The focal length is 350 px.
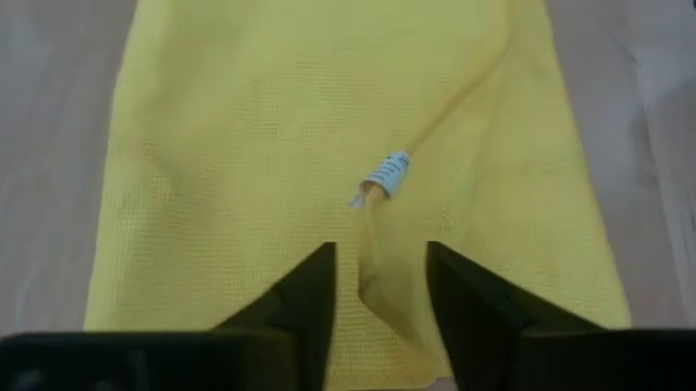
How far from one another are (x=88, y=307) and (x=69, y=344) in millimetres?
103

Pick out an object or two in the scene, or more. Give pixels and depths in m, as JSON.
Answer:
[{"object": "white tag", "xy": [387, 173], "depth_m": 0.143}]

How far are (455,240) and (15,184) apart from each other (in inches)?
6.77

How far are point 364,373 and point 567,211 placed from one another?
0.11 m

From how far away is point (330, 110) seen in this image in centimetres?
15.5

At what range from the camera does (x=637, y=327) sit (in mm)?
146

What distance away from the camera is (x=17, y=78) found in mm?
146

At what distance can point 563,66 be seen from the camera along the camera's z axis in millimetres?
177

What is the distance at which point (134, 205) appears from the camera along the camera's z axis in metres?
0.12

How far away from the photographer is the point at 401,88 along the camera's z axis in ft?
0.53

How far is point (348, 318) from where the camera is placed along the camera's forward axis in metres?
0.13

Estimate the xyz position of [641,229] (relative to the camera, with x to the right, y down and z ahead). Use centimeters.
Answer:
(12.9, 1.4, 15.5)

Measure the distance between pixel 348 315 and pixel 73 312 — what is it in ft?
0.32

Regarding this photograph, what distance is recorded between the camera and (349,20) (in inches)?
6.65

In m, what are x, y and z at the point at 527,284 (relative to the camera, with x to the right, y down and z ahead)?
(0.071, 0.034, 0.141)

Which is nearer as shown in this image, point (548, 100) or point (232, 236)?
point (232, 236)

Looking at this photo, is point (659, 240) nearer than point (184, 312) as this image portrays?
No

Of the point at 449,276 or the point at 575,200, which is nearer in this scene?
the point at 449,276
